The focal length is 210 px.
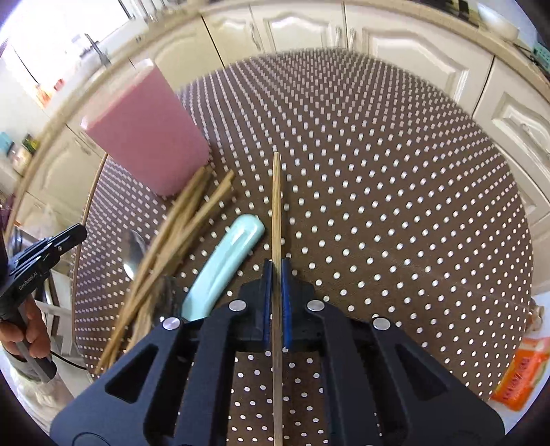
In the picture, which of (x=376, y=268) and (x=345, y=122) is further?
(x=345, y=122)

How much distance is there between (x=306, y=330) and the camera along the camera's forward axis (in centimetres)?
6.7

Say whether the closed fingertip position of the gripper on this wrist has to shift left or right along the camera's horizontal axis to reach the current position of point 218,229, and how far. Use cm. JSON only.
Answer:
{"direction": "left", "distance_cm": 5.3}

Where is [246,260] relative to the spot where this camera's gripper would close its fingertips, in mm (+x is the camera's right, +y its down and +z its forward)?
(-25, 3, 39)

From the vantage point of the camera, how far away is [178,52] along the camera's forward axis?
0.736 meters

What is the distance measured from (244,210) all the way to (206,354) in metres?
0.145

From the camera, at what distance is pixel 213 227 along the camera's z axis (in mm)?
188

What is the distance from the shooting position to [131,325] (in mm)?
152

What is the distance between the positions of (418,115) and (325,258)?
0.204 m

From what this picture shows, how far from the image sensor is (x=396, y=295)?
0.429 feet

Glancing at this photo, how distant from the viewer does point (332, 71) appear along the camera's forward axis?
0.255 meters

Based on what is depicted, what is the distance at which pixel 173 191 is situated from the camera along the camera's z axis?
8.34 inches

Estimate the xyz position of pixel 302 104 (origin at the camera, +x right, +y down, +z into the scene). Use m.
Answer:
(0.032, -0.130, 0.233)

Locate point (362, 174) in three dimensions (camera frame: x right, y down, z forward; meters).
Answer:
(0.077, -0.034, 0.177)

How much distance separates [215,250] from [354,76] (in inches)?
11.34

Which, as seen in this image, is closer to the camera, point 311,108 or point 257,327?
point 257,327

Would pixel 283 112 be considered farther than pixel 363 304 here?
Yes

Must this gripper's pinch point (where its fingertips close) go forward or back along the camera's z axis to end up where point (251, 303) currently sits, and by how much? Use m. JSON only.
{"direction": "back", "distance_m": 0.047}

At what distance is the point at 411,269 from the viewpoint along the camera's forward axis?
0.443 feet

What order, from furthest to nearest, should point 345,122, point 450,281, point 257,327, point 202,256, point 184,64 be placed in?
1. point 184,64
2. point 345,122
3. point 202,256
4. point 450,281
5. point 257,327

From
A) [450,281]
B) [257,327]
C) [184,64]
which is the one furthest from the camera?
[184,64]

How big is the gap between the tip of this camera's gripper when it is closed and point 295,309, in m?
0.052

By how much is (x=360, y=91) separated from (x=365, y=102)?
2.6 cm

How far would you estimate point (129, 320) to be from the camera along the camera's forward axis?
0.150m

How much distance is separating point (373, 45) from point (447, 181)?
491 millimetres

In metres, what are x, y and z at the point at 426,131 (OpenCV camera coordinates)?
(0.168, -0.090, 0.180)

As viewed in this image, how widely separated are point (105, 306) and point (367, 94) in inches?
16.81
